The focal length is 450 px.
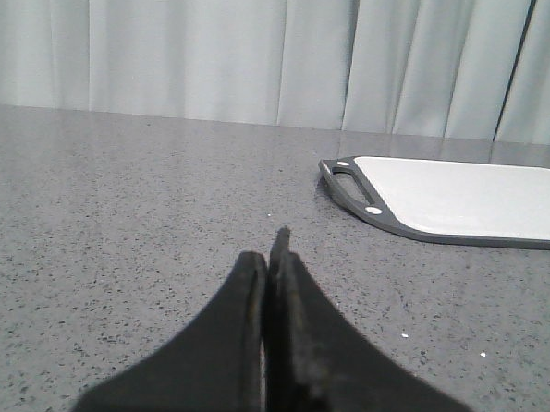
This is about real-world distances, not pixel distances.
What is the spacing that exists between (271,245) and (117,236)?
0.121 meters

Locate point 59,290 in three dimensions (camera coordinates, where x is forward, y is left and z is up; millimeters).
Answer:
(289, 135, -53)

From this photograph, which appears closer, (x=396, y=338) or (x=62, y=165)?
(x=396, y=338)

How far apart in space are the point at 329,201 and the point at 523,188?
0.814 ft

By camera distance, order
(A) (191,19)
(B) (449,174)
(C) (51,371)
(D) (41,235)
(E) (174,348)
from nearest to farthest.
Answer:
(E) (174,348)
(C) (51,371)
(D) (41,235)
(B) (449,174)
(A) (191,19)

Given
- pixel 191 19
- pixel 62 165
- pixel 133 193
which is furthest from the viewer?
pixel 191 19

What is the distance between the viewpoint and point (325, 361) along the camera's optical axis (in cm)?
6.7

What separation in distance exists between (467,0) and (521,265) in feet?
1.761

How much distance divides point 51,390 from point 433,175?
470mm

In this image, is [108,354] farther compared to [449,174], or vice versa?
[449,174]

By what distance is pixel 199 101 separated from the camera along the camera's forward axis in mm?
759

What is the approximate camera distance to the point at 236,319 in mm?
81

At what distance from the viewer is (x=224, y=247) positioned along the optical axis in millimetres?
357

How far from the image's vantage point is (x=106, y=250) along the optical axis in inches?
13.30

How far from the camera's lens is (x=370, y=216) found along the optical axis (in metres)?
0.419

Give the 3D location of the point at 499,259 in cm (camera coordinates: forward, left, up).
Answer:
(37.9, -18.5, -4.3)

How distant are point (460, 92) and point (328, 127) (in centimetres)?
23.6

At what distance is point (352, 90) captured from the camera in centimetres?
76.4

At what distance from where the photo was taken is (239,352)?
70 millimetres

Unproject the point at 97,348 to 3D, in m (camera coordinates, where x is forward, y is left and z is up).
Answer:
(0.244, 0.093, -0.075)

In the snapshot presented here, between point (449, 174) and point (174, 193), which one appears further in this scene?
point (449, 174)

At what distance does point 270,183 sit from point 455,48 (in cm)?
47.0

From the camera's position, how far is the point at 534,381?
0.816ft
